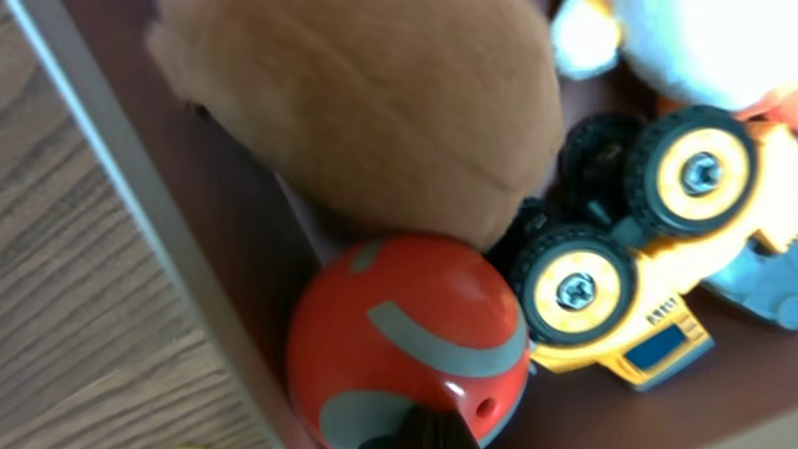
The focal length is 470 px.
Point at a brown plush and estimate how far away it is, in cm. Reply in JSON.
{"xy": [387, 96], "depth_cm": 9.1}
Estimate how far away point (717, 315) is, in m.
0.16
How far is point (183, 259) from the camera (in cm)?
9.2
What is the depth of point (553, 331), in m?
0.12
